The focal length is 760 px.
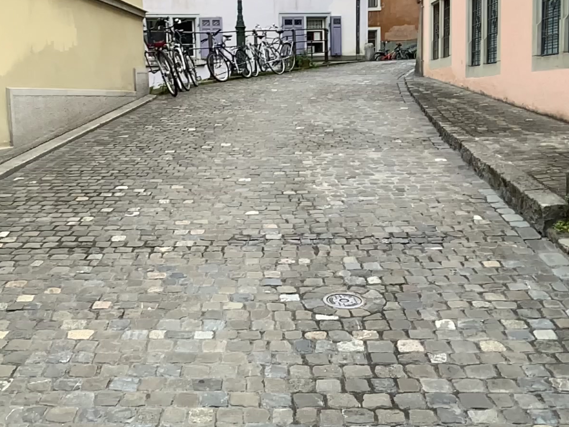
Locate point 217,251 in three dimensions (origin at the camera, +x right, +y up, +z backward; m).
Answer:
(-0.38, -0.21, -4.20)

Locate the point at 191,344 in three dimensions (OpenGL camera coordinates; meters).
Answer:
(-0.38, -0.53, -3.09)

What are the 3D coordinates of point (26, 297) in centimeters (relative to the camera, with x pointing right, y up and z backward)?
(-123, -40, -354)

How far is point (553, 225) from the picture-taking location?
4.42 m

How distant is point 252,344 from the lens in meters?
3.10

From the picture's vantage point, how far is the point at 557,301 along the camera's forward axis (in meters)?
3.54

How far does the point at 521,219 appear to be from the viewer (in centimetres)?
472

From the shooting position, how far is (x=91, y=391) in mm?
2723

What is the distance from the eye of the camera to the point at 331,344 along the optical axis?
10.2 feet

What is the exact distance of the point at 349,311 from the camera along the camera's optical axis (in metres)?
3.42

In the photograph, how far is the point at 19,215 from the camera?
15.9ft

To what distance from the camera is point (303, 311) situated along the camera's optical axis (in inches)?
134

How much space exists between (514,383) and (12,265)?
2563mm
